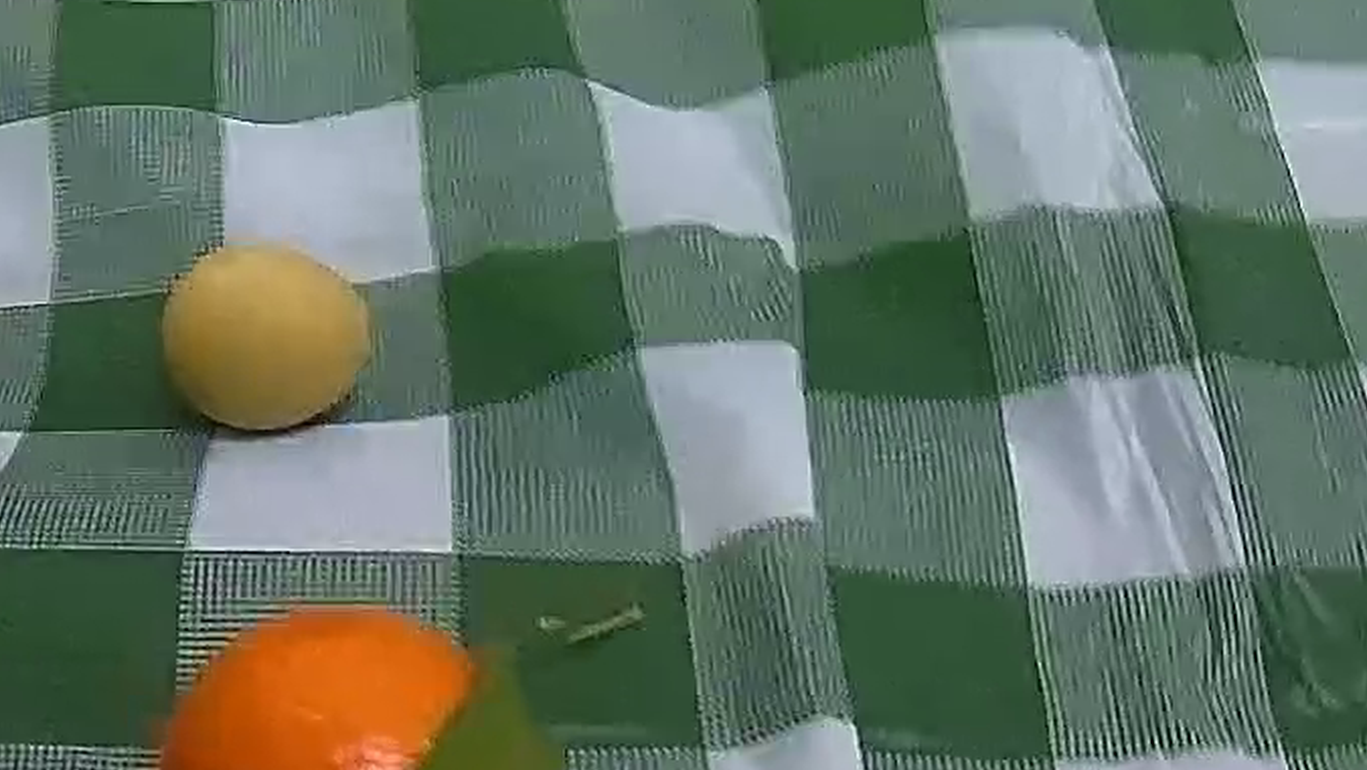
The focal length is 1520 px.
**Question:** Okay, the large orange at <302, 730> versus the small yellow fruit at <268, 337>: which one's closer to the camera?
**Answer:** the large orange

**Question:** How wide is the small yellow fruit at <268, 337> where the fingers would close on it?
**Answer:** 2.8 centimeters

